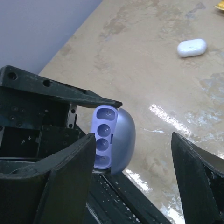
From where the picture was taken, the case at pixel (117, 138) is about 0.170 m away.
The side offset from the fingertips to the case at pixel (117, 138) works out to 0.015 m left.
